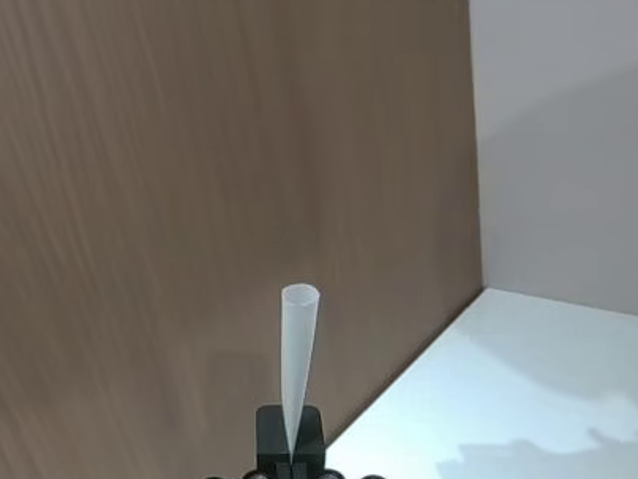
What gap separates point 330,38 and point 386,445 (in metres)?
0.359

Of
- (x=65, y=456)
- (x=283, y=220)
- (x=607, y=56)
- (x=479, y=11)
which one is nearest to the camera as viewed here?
(x=65, y=456)

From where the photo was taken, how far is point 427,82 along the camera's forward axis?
0.640 m

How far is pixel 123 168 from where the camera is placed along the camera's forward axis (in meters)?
0.370

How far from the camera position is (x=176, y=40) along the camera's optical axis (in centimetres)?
39.0

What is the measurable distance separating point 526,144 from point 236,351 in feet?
1.365

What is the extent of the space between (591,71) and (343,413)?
1.338ft

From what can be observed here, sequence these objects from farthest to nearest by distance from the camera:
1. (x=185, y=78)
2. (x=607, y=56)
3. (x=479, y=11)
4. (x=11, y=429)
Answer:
(x=479, y=11) > (x=607, y=56) > (x=185, y=78) > (x=11, y=429)

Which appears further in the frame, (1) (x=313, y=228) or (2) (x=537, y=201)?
(2) (x=537, y=201)

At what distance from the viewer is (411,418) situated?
1.970 feet

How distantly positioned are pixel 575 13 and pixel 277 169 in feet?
1.134

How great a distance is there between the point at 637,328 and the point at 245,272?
0.462 meters

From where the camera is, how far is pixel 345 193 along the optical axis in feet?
1.821

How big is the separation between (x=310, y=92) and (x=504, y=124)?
29.5 centimetres

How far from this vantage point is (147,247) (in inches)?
15.37

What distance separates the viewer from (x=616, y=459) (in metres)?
0.518

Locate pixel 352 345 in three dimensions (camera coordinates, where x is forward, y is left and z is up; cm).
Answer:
(59.7, -3.2, -10.2)

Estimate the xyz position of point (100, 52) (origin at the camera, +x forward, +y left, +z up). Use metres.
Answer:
(0.349, 0.124, 0.105)

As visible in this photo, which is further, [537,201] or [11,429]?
[537,201]

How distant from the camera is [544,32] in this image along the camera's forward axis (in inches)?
25.43

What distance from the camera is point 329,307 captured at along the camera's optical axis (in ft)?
1.829

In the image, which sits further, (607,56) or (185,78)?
(607,56)

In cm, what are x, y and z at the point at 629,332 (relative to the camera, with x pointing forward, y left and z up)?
(68.4, -33.0, -10.0)
